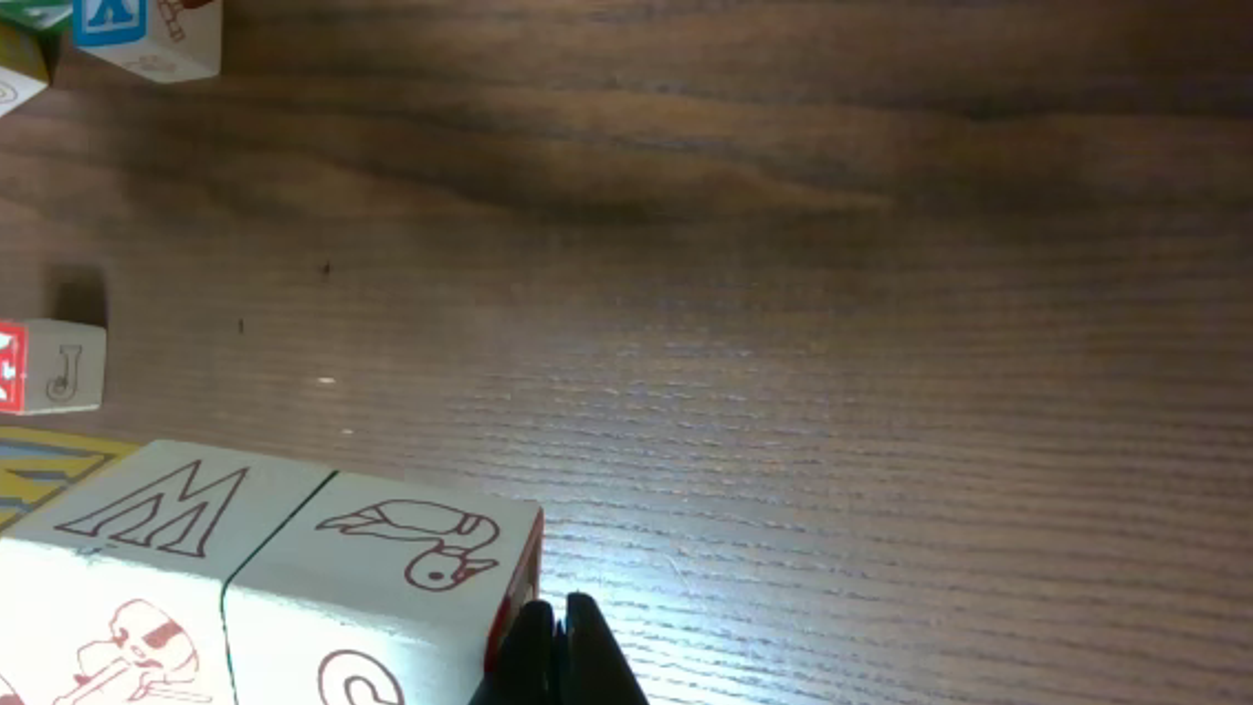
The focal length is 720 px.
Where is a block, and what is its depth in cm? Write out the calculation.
Location: (376, 597)
Edges: (226, 614), (490, 657)
Size in pixels = sqrt((490 - 226)**2 + (657 - 614)**2) = 267 px
True size ~ 3.0 cm
Depth = focal length * true size / size in pixels = 720 * 3.0 / 267 = 8.1 cm
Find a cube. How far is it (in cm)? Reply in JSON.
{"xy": [32, 361], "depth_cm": 23.3}
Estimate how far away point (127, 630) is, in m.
0.083
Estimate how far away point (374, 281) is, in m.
0.221
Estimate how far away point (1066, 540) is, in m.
0.166
